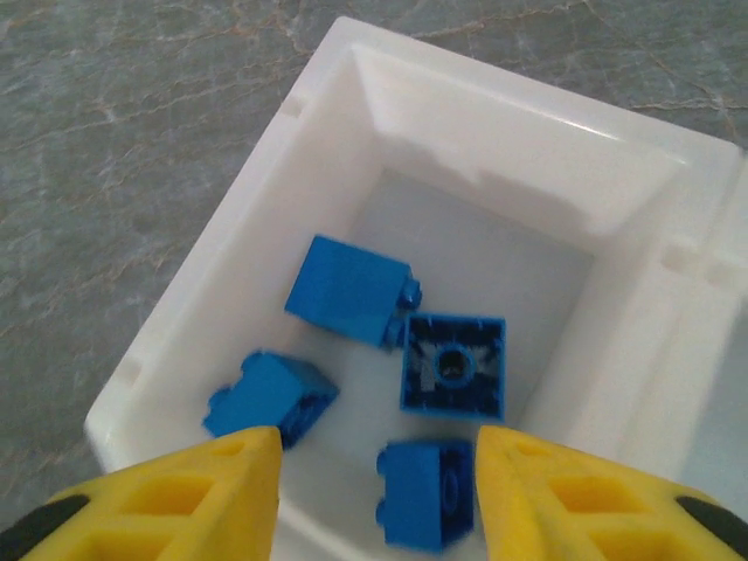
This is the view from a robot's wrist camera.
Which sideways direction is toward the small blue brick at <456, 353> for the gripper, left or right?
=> Right
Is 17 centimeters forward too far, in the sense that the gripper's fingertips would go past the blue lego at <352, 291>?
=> Yep
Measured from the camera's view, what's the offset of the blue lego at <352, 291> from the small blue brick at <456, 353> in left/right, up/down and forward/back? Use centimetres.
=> 3 centimeters to the left; 2 centimeters up; 2 centimeters forward
